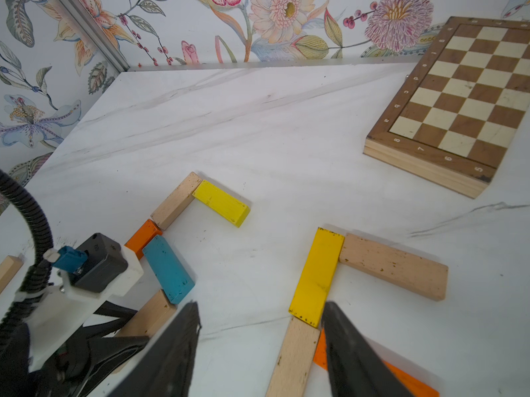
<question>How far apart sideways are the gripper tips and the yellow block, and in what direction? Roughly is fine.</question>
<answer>60 millimeters to the right</answer>
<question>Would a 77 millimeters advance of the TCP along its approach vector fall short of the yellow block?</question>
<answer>yes</answer>
